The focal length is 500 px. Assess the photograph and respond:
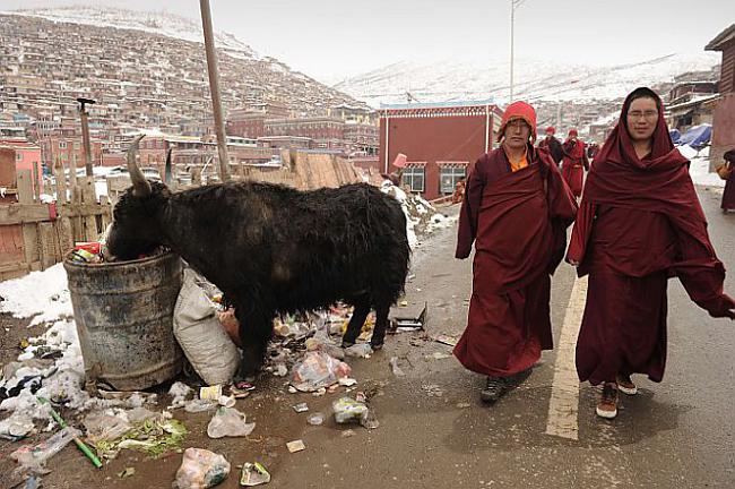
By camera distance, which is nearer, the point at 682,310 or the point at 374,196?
the point at 374,196

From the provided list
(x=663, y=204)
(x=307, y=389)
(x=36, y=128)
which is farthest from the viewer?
(x=36, y=128)

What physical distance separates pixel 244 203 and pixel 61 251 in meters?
3.54

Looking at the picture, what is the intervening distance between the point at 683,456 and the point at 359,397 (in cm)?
175

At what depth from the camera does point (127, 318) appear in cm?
313

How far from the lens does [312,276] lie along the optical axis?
3590mm

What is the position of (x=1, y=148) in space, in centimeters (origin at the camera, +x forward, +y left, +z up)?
(695, 507, 133)

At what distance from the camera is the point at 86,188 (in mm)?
6039

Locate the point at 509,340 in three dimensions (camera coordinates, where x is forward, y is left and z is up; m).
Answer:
(3.09, -0.88, -0.59)

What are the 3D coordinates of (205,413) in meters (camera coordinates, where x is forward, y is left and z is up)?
(3.01, 0.97, -1.01)

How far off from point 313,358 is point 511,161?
6.10 ft

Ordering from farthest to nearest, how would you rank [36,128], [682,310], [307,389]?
[36,128] → [682,310] → [307,389]

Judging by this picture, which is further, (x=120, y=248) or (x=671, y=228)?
(x=120, y=248)

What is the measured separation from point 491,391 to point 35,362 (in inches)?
123

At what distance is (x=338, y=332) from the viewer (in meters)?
4.41

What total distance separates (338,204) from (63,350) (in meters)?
2.34

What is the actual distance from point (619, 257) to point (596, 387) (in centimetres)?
97

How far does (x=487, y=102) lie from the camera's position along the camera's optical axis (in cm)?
2342

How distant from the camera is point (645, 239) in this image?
2736 millimetres

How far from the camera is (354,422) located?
288 cm

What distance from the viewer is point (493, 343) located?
3.09 m

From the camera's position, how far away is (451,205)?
1647 cm

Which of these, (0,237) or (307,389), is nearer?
(307,389)
